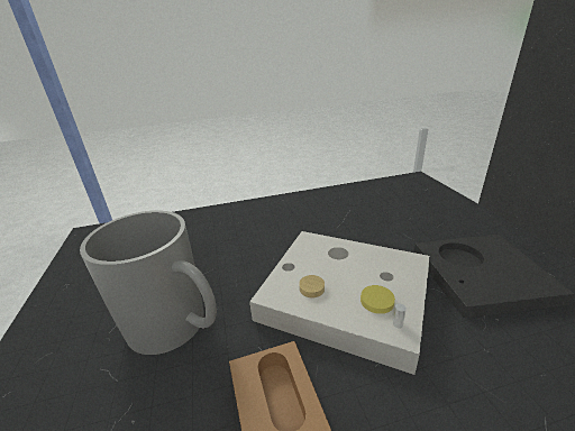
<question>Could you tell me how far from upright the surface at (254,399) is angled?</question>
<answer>90°</answer>
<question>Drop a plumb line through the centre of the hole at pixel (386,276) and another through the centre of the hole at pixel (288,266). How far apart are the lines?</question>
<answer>11.6 cm</answer>
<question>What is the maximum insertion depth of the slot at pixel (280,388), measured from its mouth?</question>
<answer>1.9 cm</answer>
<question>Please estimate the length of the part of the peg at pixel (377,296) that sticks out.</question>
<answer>0.7 cm</answer>
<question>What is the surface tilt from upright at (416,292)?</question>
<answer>90°</answer>
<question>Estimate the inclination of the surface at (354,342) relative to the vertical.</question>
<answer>0°</answer>
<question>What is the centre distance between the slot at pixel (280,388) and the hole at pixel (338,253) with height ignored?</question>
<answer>18.6 cm</answer>
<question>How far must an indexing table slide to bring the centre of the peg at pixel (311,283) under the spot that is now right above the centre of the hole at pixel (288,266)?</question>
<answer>4.8 cm</answer>
